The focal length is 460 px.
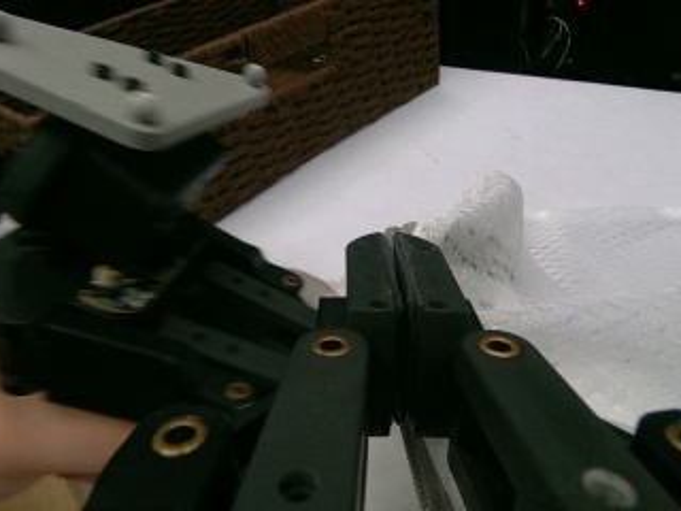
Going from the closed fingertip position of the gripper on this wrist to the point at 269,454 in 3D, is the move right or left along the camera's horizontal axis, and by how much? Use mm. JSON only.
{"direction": "left", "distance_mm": 19}

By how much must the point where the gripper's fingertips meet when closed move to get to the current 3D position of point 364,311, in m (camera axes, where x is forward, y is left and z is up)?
(-0.033, 0.007, -0.003)

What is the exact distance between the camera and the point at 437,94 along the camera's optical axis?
47.5cm

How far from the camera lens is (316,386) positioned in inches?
2.48

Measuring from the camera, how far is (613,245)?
0.256 metres

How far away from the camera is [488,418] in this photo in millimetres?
61

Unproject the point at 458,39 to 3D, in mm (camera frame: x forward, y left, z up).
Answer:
(1514, -390, 713)

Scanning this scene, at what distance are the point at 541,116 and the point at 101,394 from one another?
0.398 metres

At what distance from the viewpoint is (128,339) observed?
0.119 m

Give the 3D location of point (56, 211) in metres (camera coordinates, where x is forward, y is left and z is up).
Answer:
(0.118, 0.072, 0.011)

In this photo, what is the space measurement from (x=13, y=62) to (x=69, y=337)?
0.063 meters

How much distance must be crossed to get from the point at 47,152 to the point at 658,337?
0.243 metres

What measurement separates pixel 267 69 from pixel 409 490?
0.302 meters

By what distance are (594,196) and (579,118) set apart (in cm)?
11.8

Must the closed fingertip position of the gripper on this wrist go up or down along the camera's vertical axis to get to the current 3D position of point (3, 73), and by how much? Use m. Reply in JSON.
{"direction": "up", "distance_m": 0.042}

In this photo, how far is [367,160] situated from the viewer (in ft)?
1.308

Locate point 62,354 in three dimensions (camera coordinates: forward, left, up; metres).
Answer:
(0.117, 0.070, -0.025)

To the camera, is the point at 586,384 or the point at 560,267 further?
the point at 560,267

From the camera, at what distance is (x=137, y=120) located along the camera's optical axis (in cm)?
10.0

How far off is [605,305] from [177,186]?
0.206 m

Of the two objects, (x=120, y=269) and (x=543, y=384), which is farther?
(x=120, y=269)

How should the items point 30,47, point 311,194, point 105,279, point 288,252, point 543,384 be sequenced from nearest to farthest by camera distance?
point 543,384 < point 30,47 < point 105,279 < point 288,252 < point 311,194

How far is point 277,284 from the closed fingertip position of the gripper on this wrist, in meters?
0.067

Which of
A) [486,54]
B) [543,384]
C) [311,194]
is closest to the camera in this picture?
[543,384]

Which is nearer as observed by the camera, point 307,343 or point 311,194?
point 307,343

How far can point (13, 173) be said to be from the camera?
11.3cm

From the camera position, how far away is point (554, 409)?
5.7cm
